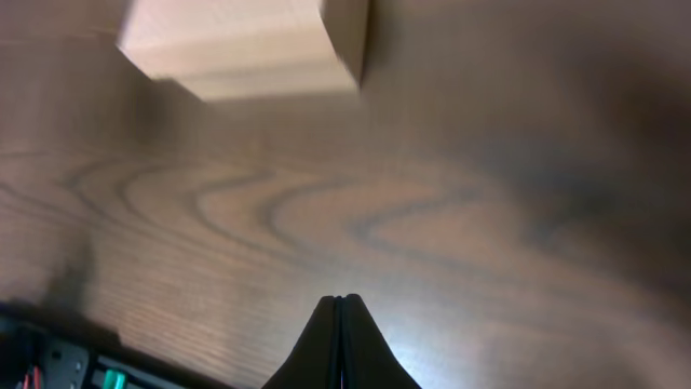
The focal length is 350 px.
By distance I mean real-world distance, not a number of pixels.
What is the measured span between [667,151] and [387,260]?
21.8 cm

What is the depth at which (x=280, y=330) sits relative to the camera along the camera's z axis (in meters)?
0.310

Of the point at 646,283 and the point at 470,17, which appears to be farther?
the point at 470,17

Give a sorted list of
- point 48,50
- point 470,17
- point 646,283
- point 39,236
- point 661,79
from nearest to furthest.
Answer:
point 646,283 < point 661,79 < point 470,17 < point 39,236 < point 48,50

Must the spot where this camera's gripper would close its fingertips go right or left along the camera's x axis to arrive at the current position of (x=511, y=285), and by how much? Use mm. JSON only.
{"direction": "right", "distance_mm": 126}

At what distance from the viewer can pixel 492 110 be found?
294 millimetres

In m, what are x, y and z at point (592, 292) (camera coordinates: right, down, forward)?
(0.174, 0.069, 0.242)

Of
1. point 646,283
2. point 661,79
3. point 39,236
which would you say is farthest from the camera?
point 39,236

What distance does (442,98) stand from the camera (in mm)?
311

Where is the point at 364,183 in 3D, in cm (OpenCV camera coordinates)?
(2.0, -0.9, 31.6)

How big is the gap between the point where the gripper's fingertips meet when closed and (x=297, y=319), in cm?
22.9

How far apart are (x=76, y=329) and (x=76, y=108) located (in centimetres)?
29.4

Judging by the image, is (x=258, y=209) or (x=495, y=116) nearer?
(x=495, y=116)

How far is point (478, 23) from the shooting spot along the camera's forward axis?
0.317 m

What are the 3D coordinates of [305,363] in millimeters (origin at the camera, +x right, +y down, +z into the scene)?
(-7, 30, 61)

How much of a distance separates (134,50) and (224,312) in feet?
0.820

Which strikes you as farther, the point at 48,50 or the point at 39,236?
the point at 48,50

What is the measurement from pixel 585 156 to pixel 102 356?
18.43 inches

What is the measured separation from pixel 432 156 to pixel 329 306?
23.9cm

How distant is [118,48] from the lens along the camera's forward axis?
0.482 meters

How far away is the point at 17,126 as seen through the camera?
0.518m

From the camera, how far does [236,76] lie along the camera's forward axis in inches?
13.20

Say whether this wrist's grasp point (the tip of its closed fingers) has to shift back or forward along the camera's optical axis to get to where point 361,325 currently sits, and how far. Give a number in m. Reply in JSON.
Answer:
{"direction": "back", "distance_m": 0.019}

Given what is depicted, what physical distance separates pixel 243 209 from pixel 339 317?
0.287 metres

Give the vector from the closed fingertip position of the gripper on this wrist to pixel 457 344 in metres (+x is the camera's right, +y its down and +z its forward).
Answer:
(0.087, 0.079, 0.167)

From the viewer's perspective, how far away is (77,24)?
0.529 meters

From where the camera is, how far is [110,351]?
35.7 cm
